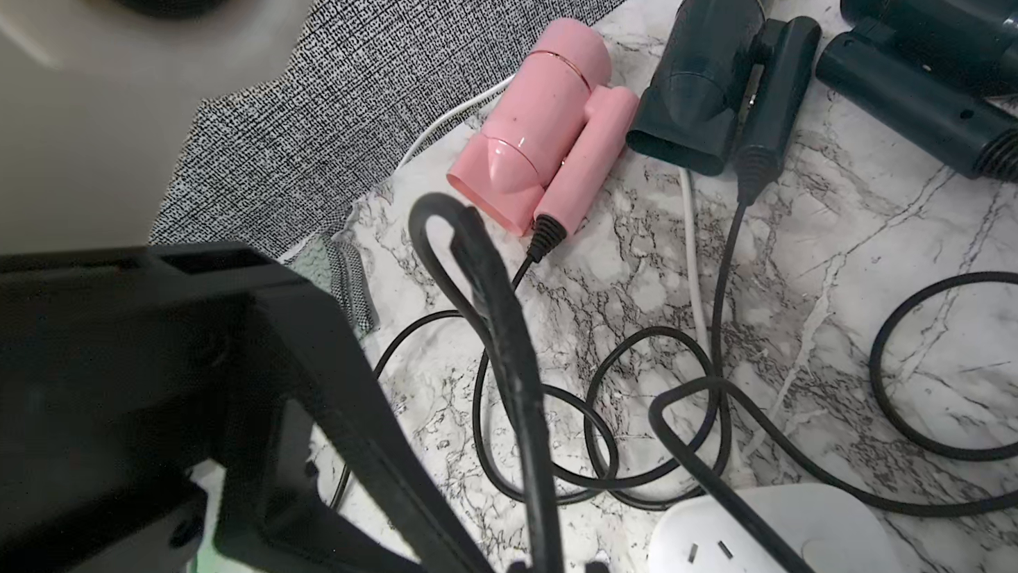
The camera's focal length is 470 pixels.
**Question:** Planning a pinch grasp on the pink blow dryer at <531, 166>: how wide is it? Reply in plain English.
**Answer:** Measured across, the pink blow dryer at <531, 166> comes to 9.6 cm.

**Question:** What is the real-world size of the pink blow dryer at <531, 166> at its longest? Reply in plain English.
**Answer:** The overall length of the pink blow dryer at <531, 166> works out to 15.8 cm.

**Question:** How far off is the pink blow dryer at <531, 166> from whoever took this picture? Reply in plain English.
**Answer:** The picture puts the pink blow dryer at <531, 166> at a depth of 35.2 cm.

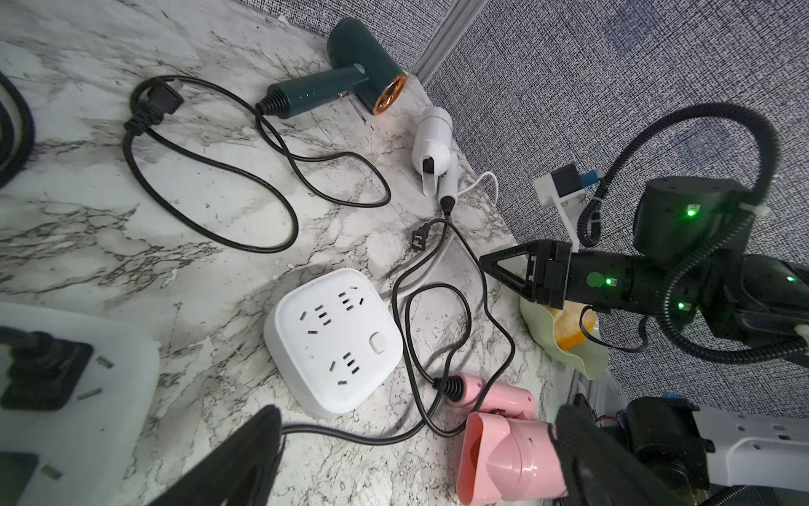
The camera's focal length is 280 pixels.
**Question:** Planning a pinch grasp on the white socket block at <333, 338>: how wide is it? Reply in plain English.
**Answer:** Measured across, the white socket block at <333, 338> comes to 9.8 cm.

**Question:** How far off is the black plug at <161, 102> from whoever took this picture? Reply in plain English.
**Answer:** The picture puts the black plug at <161, 102> at a depth of 22.2 cm.

